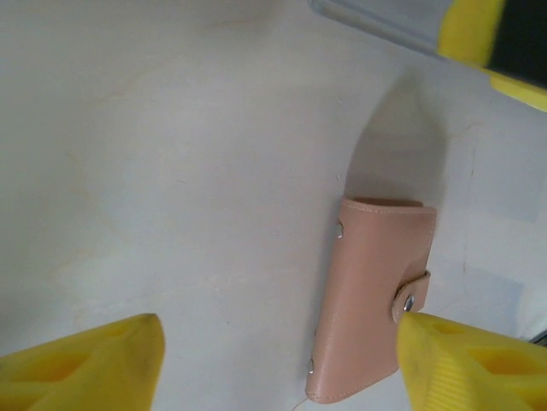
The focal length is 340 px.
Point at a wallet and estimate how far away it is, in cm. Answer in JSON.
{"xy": [379, 277], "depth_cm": 17.3}
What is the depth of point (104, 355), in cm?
6.8
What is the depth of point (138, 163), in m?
0.117
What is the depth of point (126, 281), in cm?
12.2
